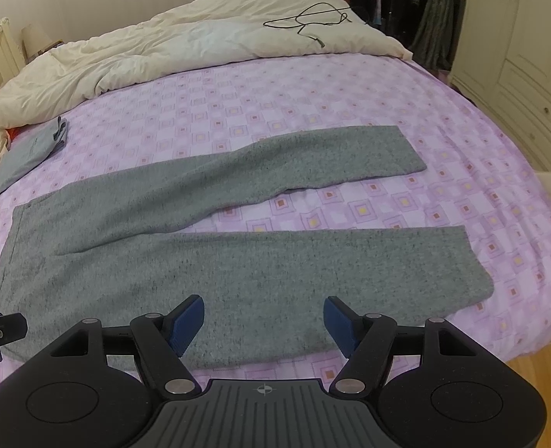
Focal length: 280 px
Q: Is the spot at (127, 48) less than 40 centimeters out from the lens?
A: No
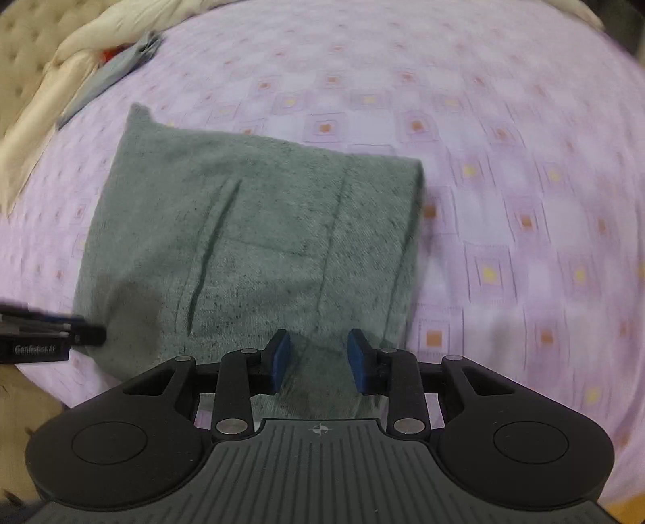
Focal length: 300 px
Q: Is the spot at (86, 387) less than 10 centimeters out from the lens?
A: No
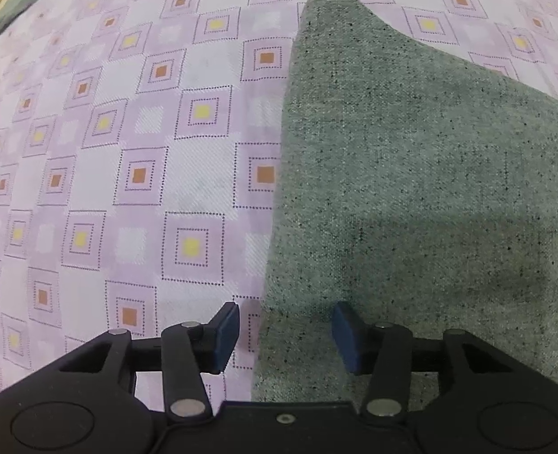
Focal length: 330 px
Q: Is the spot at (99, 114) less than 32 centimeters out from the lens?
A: Yes
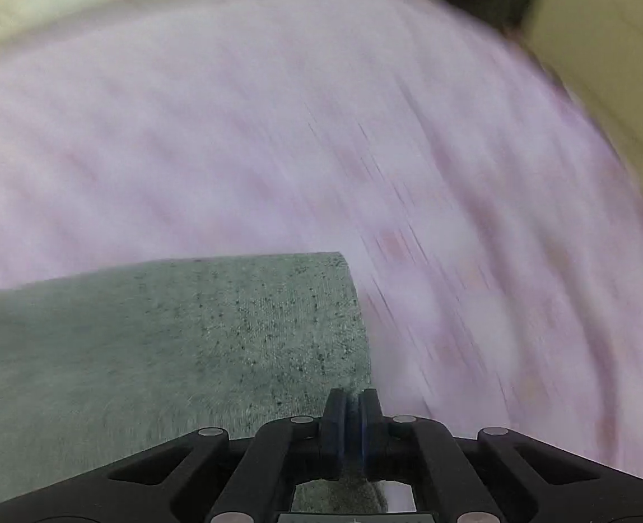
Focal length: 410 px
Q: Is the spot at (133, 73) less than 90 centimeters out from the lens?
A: Yes
